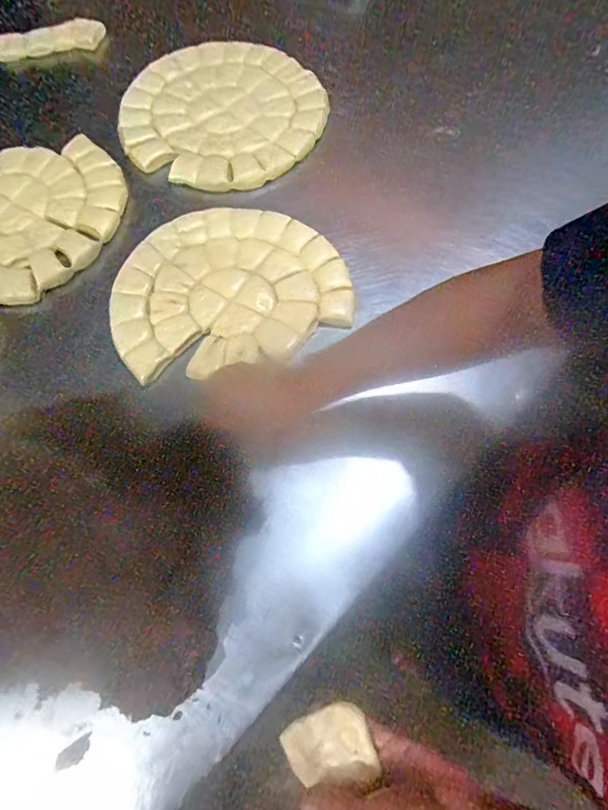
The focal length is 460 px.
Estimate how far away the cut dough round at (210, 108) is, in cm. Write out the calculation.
Opposite edges: (118, 117), (328, 117)
True size: about 34.8 cm
Size in pixels = 328 - 118 = 210 px
Distance = focal length * true size / size in pixels = 460 * 34.8 / 210 = 76.2 cm
